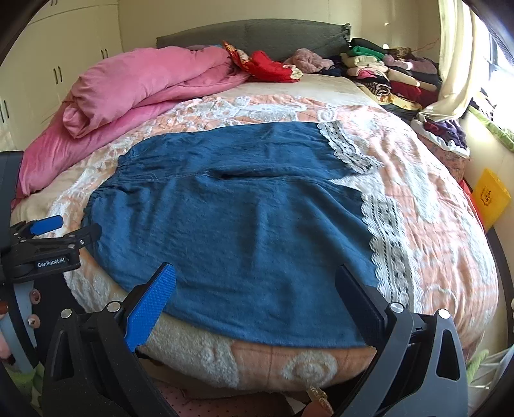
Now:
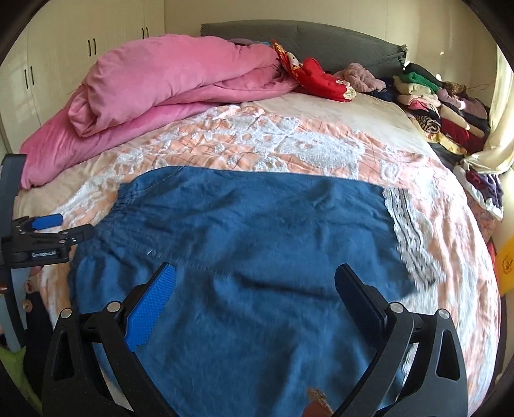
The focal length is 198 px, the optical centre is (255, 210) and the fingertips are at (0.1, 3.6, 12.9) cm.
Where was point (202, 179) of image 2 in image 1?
[181, 136]
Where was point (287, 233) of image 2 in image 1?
[243, 153]
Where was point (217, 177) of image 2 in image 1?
[191, 135]
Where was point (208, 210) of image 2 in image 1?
[187, 149]
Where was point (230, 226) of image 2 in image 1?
[204, 155]
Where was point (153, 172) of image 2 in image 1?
[144, 142]
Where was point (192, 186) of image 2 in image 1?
[174, 141]
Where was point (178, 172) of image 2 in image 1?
[162, 137]
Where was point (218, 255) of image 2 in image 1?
[197, 168]
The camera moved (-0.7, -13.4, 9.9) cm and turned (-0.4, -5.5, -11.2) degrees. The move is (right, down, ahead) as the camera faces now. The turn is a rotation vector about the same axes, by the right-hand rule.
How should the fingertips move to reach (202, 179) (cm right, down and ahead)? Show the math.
Same point in image 1: (181, 136)
Lens distortion: too large to triangulate
Depth ≈ 28.4 cm
Right of the camera ≈ -7.9 cm
Down from the camera ≈ -4.6 cm
From the fingertips = (right, down, depth) - fingertips = (-7.9, -4.6, 28.4) - (0.1, 3.6, 12.9) = (-8.0, -8.2, 15.5) cm
Is that point where the fingertips would close? no
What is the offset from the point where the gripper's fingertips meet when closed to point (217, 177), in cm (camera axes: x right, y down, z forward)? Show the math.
Same point in image 1: (191, 135)
Lens distortion: too large to triangulate
Depth ≈ 29.4 cm
Right of the camera ≈ -5.6 cm
Down from the camera ≈ -5.1 cm
From the fingertips = (right, down, depth) - fingertips = (-5.6, -5.1, 29.4) - (0.1, 3.6, 12.9) = (-5.7, -8.7, 16.5) cm
Is that point where the fingertips would close? no
